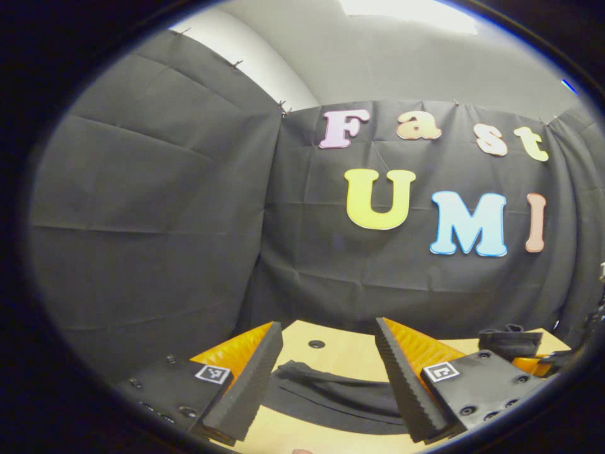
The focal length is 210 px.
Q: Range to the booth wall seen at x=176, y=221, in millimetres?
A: The booth wall seen at x=176, y=221 sits about 927 mm away.
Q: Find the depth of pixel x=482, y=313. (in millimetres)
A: Around 622 mm.
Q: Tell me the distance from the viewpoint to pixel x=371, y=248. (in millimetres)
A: I'd estimate 1016 mm.
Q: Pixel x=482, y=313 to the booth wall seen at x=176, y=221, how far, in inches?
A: Close to 66.3 in.
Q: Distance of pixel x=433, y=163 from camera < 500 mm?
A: no
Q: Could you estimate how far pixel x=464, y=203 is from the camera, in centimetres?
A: It's about 78.9 cm away.
